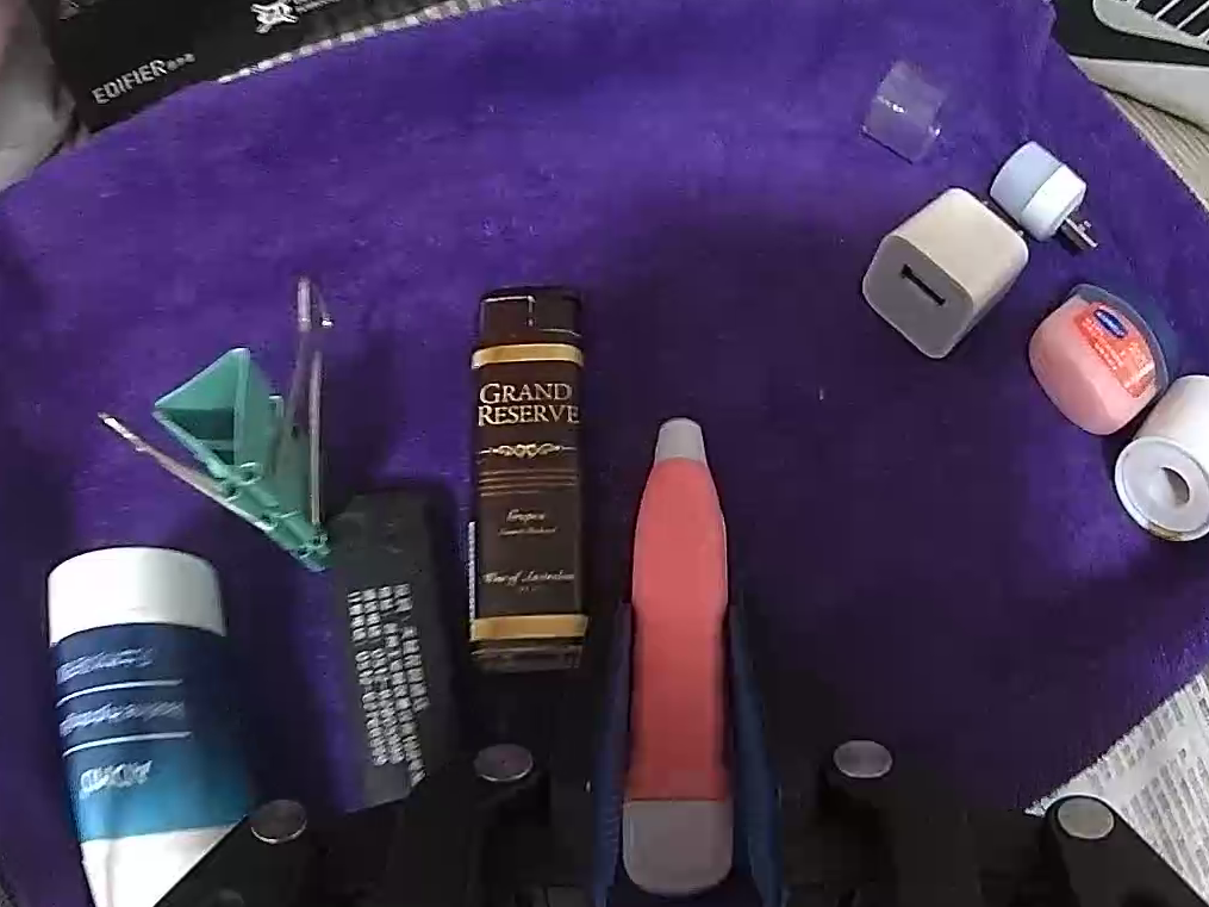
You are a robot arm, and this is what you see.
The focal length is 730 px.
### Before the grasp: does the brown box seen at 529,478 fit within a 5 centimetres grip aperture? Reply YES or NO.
YES

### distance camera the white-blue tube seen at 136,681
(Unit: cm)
The white-blue tube seen at 136,681 has a depth from the camera of 9 centimetres.

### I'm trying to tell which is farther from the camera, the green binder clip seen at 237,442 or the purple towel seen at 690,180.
Of the two, the green binder clip seen at 237,442 and the purple towel seen at 690,180, the farther is the purple towel.

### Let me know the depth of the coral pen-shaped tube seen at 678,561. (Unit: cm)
The camera is separated from the coral pen-shaped tube seen at 678,561 by 12 centimetres.

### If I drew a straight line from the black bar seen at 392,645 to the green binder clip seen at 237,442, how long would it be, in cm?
From the black bar seen at 392,645 to the green binder clip seen at 237,442 it is 4 centimetres.

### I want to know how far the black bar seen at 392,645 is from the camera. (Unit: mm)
Seen from the camera, the black bar seen at 392,645 lies at a depth of 118 millimetres.

